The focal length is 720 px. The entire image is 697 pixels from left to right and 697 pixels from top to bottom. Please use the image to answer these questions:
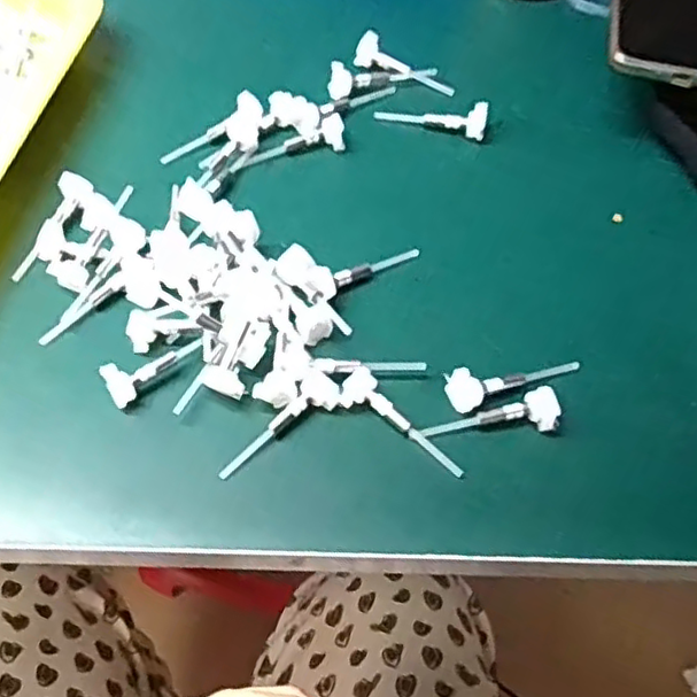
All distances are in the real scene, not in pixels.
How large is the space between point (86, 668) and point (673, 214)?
48.5 cm

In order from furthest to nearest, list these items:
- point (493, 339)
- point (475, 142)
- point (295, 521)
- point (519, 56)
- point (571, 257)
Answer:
point (519, 56) → point (475, 142) → point (571, 257) → point (493, 339) → point (295, 521)

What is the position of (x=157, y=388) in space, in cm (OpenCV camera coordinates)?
(-9.0, 2.0, 33.4)

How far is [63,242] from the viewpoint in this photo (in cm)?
38.0

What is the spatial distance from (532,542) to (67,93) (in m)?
0.375

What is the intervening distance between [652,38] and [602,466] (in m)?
0.248

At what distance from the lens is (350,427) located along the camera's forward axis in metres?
0.335

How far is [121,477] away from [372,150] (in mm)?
245

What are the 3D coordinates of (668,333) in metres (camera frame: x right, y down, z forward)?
(0.155, -0.004, 0.381)

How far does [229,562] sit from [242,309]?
124 millimetres

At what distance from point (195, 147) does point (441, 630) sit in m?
0.375

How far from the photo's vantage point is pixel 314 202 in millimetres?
421

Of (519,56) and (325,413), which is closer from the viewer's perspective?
(325,413)

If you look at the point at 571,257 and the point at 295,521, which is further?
the point at 571,257

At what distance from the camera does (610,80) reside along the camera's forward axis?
49.4cm

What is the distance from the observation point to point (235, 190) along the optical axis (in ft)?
1.358

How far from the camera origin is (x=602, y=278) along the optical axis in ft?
1.325

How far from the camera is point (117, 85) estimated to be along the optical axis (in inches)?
18.28

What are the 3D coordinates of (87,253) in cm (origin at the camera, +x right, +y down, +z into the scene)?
(-13.6, -4.7, 37.3)

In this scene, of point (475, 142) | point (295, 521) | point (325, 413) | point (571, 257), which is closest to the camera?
point (295, 521)

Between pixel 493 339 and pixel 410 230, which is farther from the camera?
pixel 410 230

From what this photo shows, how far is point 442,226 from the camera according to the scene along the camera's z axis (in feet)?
1.377

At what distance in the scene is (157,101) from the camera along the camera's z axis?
1.494 feet
